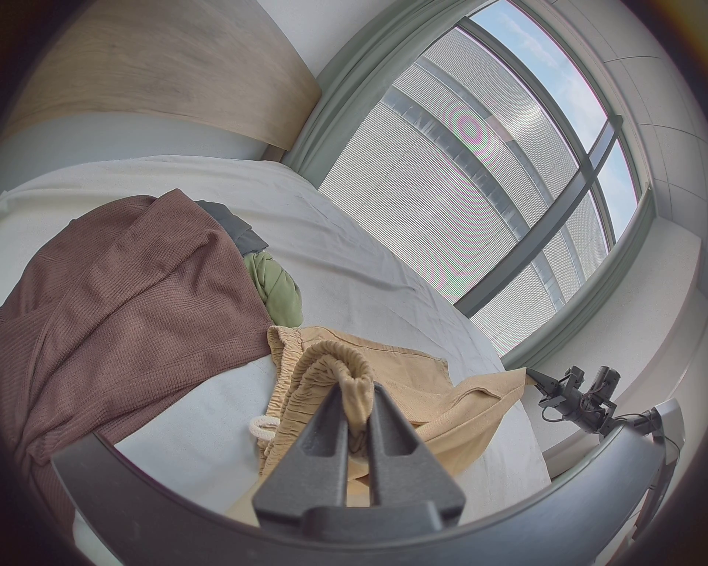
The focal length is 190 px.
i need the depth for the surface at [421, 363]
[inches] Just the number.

15.7

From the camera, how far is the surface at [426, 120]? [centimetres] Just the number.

86.7

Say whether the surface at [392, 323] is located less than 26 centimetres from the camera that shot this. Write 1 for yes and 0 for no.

0

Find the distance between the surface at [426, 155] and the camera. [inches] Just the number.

37.6

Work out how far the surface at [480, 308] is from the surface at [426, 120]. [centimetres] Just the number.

131.6

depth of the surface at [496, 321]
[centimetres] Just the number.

131.9

